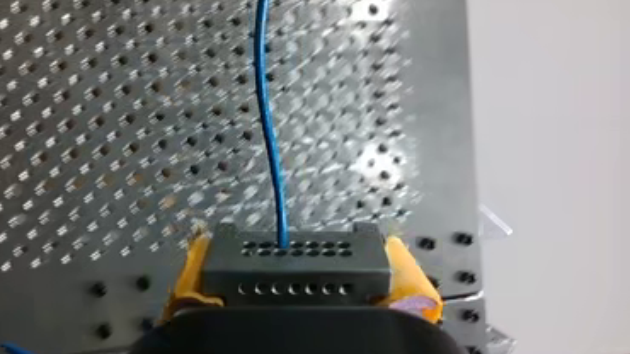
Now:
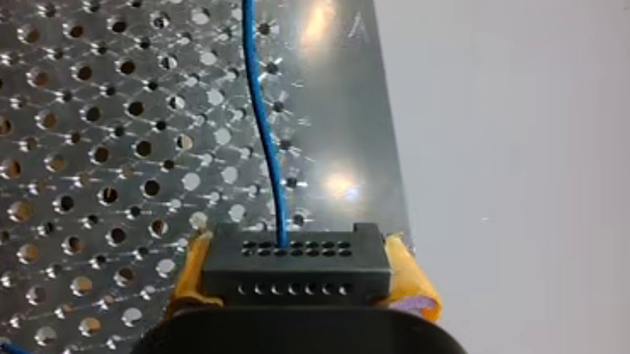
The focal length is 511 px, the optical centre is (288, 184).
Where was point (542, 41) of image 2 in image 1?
out of view
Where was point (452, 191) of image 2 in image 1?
[505, 99]
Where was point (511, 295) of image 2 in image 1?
[543, 182]
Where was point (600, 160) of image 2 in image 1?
[623, 86]
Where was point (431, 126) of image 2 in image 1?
[494, 49]
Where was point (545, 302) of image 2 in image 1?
[570, 191]
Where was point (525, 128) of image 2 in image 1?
[565, 56]
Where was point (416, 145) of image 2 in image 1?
[481, 62]
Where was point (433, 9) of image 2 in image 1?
out of view
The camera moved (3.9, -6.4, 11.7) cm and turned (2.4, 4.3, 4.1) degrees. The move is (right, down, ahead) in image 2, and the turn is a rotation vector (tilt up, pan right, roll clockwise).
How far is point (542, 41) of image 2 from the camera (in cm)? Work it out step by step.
In image 1: out of view, so can't triangulate
Depth by eye ≈ 30.7 cm
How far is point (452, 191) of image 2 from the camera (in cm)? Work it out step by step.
In image 1: (505, 99)
Lens distortion: small
Without the rotation = (505, 99) rotated by (-2.4, -4.3, -4.1) degrees = (454, 109)
Parallax in y = 109 − 191 = -82 px
Pixels from centre = 109 − 184 = -75 px
Depth = (focal length × move down − pixels from centre × move ahead) / parallax = (511 × (-6.4) − (-75) × 11.7) / (-82) = (-3270.4 − (-877.5)) / (-82) = -2392.9 / (-82) = 29.2 cm
